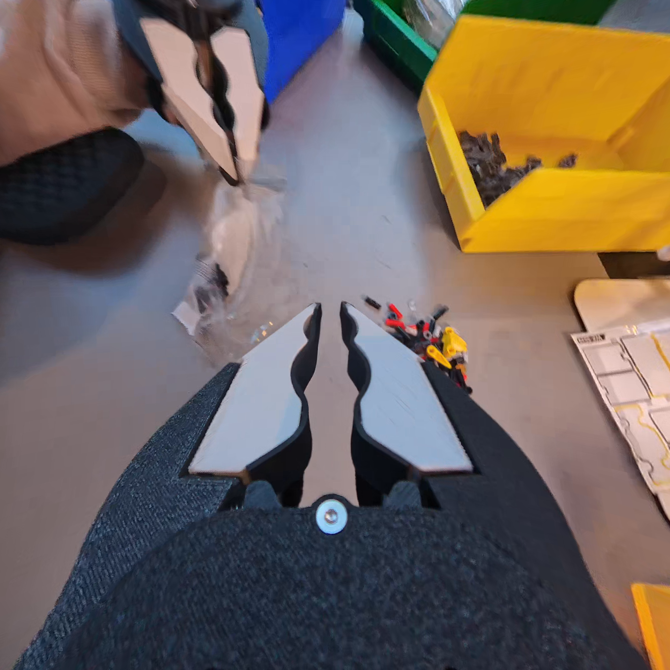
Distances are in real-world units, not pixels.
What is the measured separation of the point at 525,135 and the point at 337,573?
50.9 centimetres

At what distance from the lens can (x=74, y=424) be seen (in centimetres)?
19.5

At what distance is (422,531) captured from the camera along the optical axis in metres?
0.049

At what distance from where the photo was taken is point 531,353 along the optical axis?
0.250 meters

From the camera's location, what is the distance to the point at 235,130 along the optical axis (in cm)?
18.1

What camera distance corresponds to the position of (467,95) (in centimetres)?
32.2

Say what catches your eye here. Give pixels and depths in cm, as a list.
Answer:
- bag [232, 239]: 17.7 cm

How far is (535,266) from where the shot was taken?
0.290m

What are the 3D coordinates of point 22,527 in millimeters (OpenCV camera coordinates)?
(-190, 117, 171)

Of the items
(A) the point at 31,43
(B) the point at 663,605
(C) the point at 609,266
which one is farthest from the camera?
(C) the point at 609,266

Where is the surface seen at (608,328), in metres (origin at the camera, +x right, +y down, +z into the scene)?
(0.255, -0.006, 0.263)

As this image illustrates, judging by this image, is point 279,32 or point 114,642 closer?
point 114,642

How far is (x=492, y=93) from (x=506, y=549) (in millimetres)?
444

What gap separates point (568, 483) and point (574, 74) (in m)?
0.425

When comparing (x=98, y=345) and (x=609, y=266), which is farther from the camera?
(x=609, y=266)

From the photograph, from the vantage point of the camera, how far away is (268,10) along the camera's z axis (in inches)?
10.58

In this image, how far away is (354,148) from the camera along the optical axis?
0.336 m

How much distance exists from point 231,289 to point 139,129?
0.905 feet
